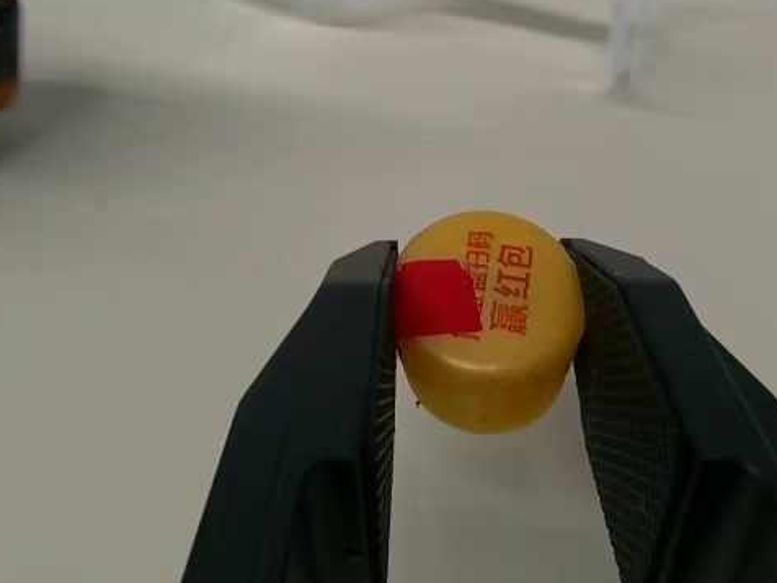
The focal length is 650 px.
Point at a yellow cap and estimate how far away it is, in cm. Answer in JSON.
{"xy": [488, 361], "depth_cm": 7.9}
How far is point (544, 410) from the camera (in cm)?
8.7
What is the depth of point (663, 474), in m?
0.063
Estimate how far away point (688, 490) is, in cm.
6.0
